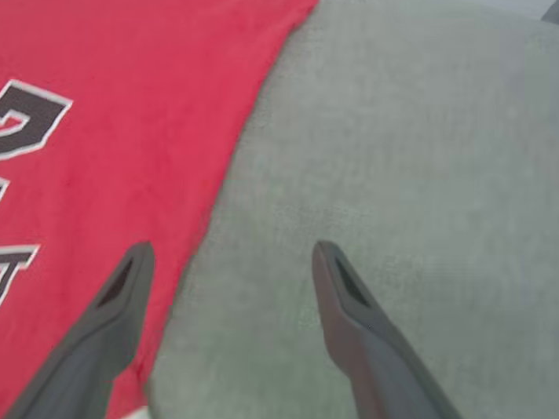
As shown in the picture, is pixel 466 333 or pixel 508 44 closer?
pixel 466 333

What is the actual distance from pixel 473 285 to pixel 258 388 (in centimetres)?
11.7

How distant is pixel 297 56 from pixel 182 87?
77 millimetres

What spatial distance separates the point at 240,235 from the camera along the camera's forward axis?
20.5 cm

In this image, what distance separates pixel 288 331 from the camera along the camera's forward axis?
194 millimetres

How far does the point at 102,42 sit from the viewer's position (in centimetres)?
23.6

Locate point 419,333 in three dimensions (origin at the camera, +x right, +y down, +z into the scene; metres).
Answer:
(0.065, 0.059, 0.200)

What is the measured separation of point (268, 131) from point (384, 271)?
9.8cm

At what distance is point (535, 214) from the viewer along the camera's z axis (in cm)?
22.9

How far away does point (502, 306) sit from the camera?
0.210m

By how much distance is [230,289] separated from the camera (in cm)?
19.7

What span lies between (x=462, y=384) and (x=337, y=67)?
7.23 inches

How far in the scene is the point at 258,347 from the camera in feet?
0.626

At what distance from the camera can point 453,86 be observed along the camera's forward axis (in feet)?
0.830

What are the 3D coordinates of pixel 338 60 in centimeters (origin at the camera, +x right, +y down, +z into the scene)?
(3.7, -9.6, 25.1)

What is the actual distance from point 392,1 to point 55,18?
235 millimetres

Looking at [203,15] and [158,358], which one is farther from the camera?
[203,15]

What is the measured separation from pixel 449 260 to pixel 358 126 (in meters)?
0.087

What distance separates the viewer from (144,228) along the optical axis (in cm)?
19.6

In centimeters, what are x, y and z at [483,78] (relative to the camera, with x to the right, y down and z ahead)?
(12.7, -8.3, 25.9)

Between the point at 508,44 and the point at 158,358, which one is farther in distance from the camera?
the point at 508,44
